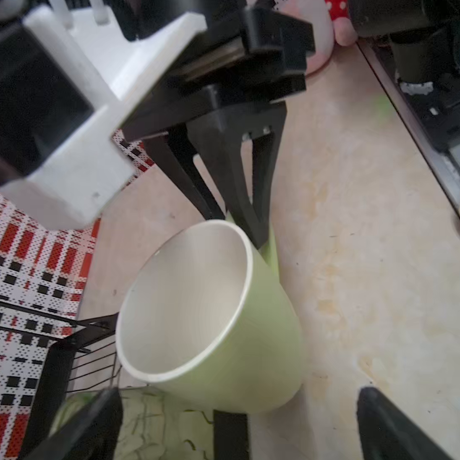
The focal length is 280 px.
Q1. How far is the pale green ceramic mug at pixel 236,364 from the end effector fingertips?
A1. 1.2 in.

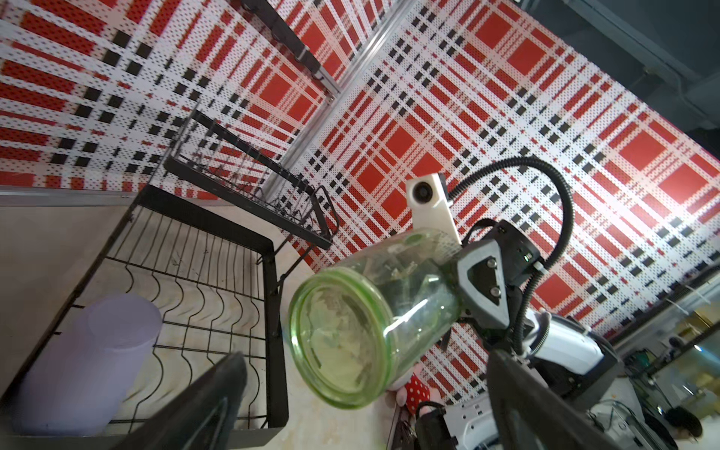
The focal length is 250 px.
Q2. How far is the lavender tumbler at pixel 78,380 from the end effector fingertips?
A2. 11.1 in.

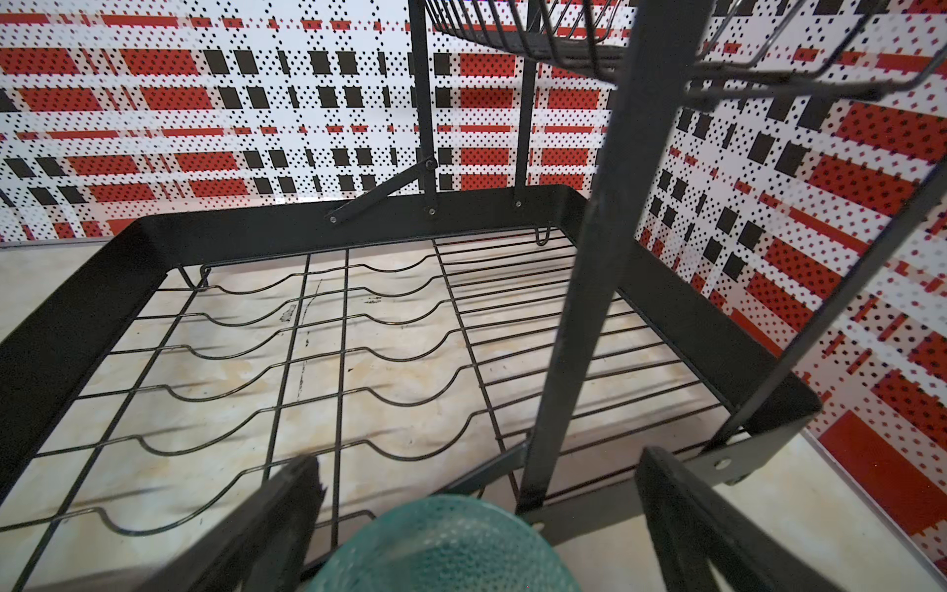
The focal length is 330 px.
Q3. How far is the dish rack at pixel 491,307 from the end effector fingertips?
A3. 8.8 in.

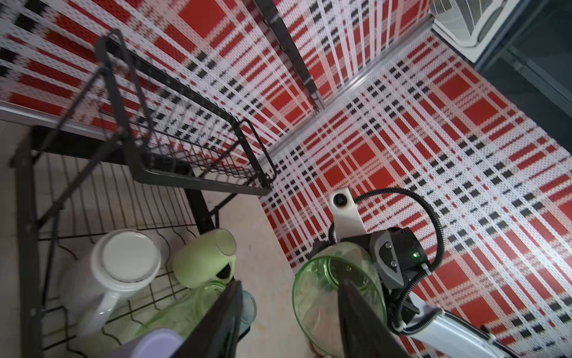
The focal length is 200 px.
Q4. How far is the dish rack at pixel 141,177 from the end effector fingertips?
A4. 7.3 in.

